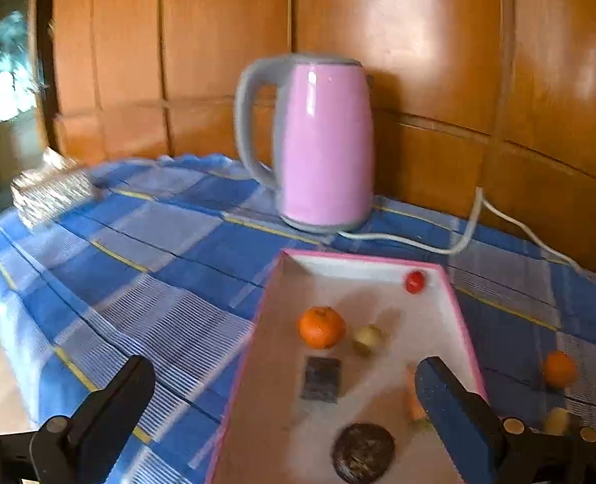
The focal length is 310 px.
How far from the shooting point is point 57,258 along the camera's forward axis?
385mm

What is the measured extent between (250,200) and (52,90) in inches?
65.93

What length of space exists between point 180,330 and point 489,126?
1.792 ft

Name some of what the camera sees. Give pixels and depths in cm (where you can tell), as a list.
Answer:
- red cherry tomato [414,280]: 32.4 cm
- pink kettle [328,140]: 38.2 cm
- dark round fruit [363,454]: 16.0 cm
- small yellowish fruit [367,338]: 25.5 cm
- tray [460,312]

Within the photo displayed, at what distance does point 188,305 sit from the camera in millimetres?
312

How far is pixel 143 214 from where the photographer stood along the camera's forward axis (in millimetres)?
507

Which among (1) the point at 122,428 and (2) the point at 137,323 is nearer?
(1) the point at 122,428

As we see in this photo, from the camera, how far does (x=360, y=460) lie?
157 millimetres

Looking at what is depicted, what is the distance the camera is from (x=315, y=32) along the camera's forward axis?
492 millimetres

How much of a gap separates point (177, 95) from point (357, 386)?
0.765 meters

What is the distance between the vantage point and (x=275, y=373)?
24.2 centimetres

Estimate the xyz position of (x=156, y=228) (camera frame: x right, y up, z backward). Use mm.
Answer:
(-224, 24, -462)

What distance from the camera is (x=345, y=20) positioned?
17.98 inches

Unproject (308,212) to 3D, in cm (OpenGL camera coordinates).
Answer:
(1.4, 4.0, -43.0)

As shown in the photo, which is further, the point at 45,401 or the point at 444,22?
the point at 444,22

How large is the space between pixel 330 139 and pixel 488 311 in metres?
0.288

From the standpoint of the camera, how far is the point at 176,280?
0.350 meters

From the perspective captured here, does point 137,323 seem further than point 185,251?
No
